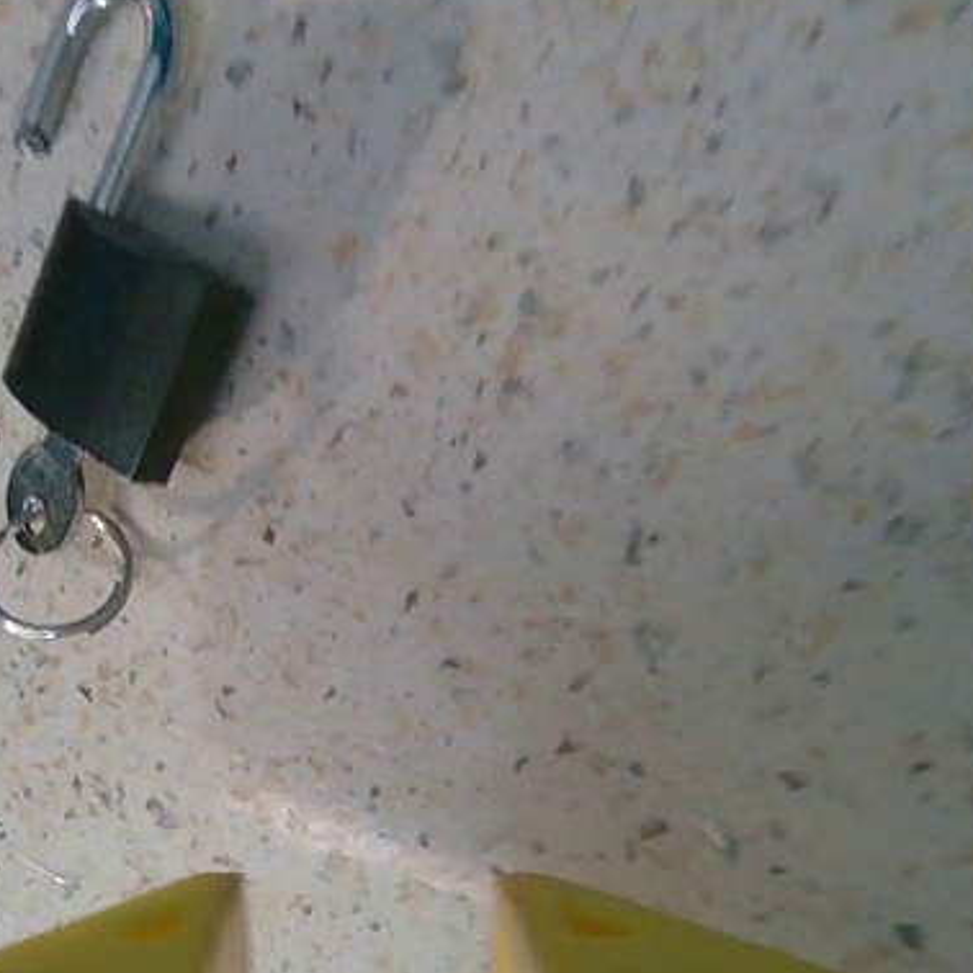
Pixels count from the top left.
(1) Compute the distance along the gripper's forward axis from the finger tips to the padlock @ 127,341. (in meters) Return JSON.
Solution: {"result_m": 0.058}
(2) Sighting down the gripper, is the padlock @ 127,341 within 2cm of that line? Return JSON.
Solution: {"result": false}
